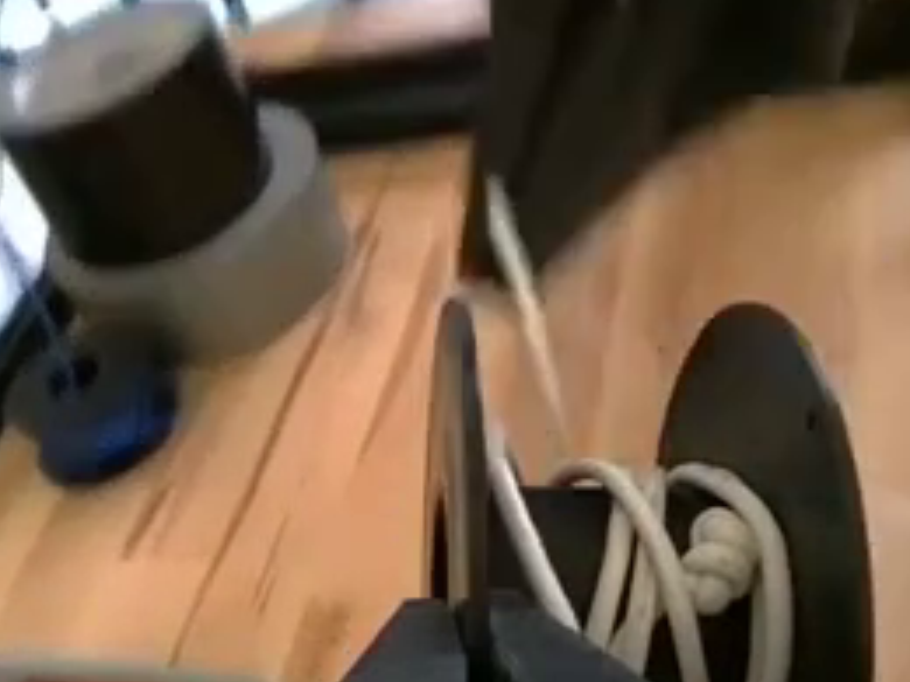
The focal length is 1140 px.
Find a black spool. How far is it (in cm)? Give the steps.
Pixel: (124, 117)
Endpoints: (33, 188), (239, 84)
Apparent span = √((239 - 33)² + (188 - 84)²) = 231 px
Real span ≈ 9.5 cm
Distance = focal length · real span / apparent span = 1140 · 9.5 / 231 = 46.9 cm
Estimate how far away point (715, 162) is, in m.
0.490
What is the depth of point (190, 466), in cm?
46.4
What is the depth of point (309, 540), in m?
0.413
